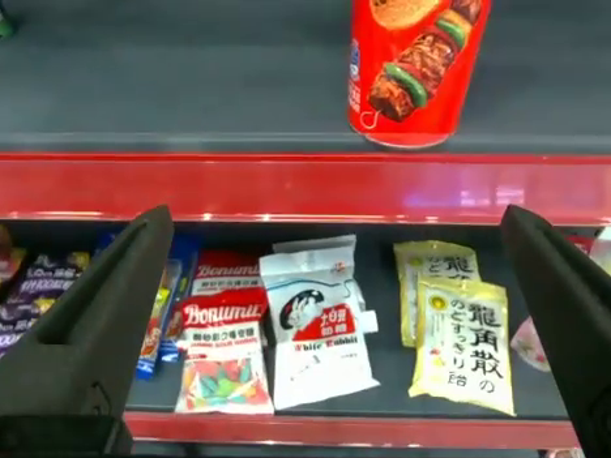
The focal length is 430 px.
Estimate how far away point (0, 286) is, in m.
0.680
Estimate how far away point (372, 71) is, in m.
0.217
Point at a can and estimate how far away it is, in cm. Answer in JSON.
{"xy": [417, 37], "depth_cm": 19.9}
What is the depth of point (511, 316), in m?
0.631
